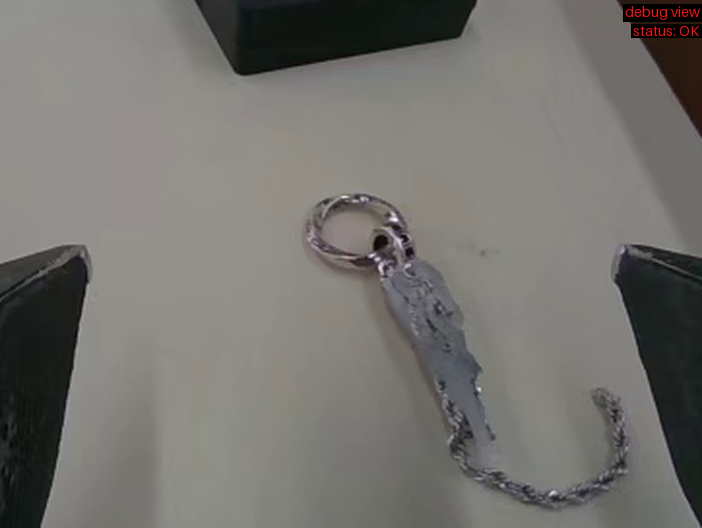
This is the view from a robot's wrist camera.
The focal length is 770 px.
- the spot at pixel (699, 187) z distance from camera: 18.7 cm
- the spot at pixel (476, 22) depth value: 21.5 cm
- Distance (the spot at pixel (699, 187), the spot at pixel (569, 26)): 6.4 cm
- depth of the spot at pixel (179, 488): 12.0 cm
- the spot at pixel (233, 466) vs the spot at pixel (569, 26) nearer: the spot at pixel (233, 466)
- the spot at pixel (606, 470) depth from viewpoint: 13.6 cm
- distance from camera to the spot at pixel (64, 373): 9.2 cm
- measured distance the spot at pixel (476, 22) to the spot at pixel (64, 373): 16.4 cm
